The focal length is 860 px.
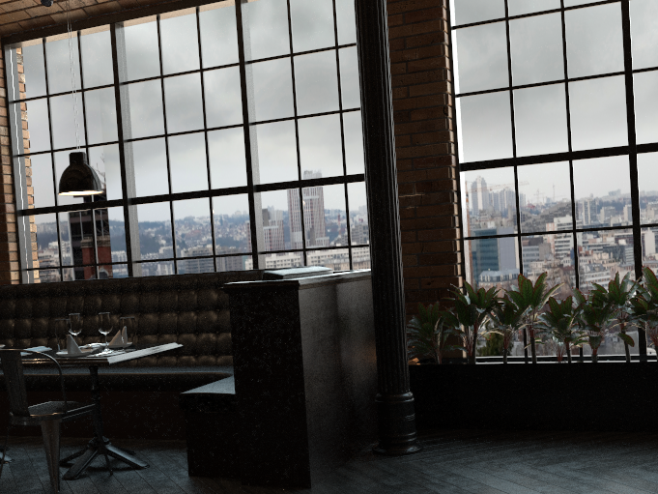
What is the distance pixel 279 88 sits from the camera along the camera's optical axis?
707 cm

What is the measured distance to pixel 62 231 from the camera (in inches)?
309

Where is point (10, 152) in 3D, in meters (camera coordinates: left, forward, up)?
(2.98, 7.94, 0.89)

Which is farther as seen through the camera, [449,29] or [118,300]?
[118,300]

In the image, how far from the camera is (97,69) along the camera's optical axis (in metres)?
7.69

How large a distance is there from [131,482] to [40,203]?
3775 mm

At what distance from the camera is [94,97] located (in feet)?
25.3

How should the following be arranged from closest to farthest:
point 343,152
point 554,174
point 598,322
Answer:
point 598,322
point 554,174
point 343,152

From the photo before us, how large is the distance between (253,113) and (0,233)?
2717 millimetres

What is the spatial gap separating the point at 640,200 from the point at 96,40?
4.79 meters

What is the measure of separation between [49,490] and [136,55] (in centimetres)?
407

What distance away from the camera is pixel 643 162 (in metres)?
6.11

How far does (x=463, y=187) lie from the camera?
21.5 ft

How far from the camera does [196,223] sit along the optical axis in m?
7.35

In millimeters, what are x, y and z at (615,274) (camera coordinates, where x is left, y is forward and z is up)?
(-1890, 5741, -182)

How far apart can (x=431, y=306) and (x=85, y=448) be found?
2604mm

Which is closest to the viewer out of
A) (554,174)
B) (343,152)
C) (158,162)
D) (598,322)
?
(598,322)

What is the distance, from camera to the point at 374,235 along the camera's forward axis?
5.41 meters

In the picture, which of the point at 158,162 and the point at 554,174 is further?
the point at 158,162

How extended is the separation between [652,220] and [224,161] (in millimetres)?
3386

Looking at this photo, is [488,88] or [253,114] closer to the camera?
[488,88]

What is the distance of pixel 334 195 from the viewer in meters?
6.91

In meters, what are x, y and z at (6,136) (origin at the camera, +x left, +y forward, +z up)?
(3.01, 7.94, 1.03)
